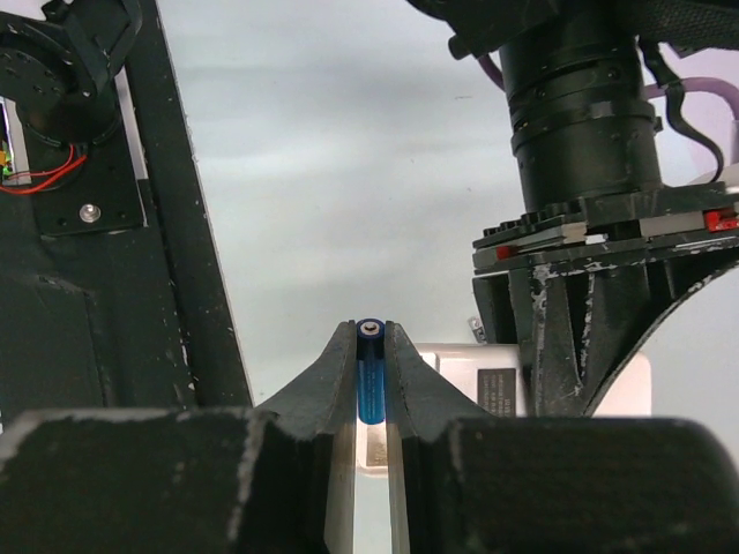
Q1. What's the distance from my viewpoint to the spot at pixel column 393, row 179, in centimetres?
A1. 46.3 centimetres

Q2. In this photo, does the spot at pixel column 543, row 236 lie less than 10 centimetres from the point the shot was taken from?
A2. no

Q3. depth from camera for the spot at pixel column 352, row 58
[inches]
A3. 19.2 inches

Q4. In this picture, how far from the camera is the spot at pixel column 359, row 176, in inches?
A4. 17.7 inches

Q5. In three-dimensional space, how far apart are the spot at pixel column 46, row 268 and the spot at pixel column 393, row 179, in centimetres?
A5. 30.8 centimetres

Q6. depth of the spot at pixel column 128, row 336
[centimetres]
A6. 33.6 centimetres

